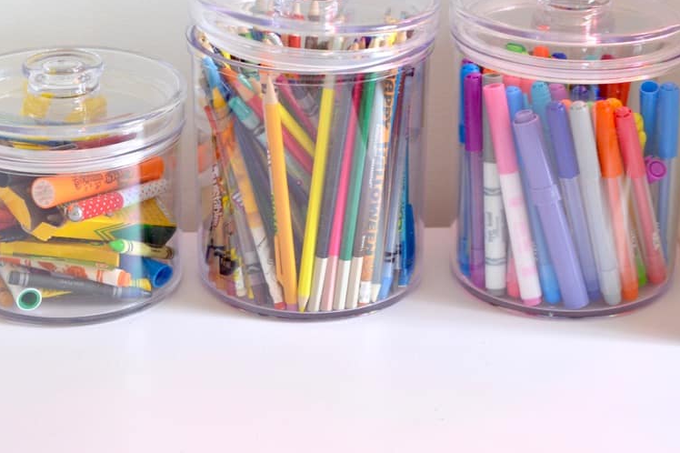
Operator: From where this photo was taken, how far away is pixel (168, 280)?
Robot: 1.3 metres
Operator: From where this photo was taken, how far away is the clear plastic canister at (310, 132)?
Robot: 1.2 metres
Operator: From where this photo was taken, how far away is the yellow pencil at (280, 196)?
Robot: 1.2 metres
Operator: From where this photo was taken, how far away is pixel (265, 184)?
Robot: 1.3 metres
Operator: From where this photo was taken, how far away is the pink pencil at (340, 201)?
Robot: 1.2 metres
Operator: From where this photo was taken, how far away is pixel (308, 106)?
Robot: 1.2 metres
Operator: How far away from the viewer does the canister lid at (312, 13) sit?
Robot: 1.2 metres
